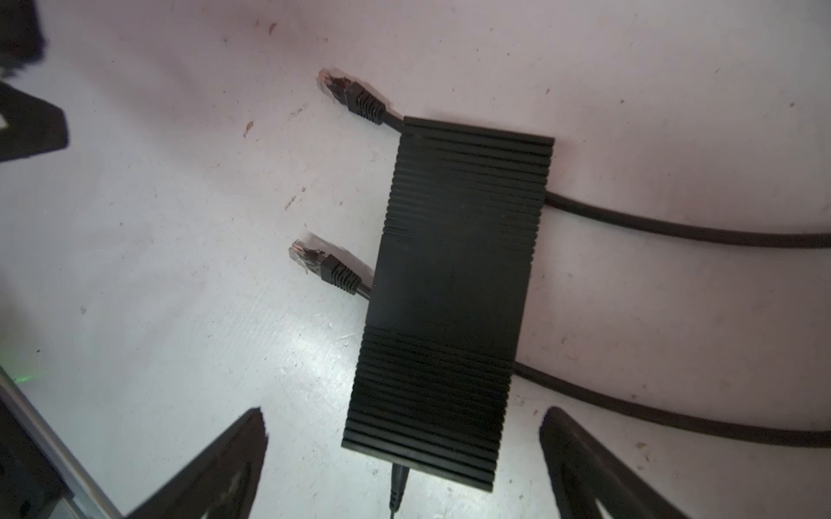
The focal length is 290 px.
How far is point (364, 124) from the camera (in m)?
0.17
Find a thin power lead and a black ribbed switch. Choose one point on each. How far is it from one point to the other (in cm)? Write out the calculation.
Thin power lead: at (398, 490), depth: about 14.4 cm
Black ribbed switch: at (453, 292), depth: about 12.9 cm
Difference across the image: about 9.6 cm
Depth difference = 14.4 - 12.9 = 1.5 cm
Straight-line distance = sqrt(difference across the image^2 + depth difference^2) = sqrt(9.6^2 + 1.5^2) = 9.7 cm
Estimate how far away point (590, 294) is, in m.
0.14
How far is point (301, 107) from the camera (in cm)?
18.2
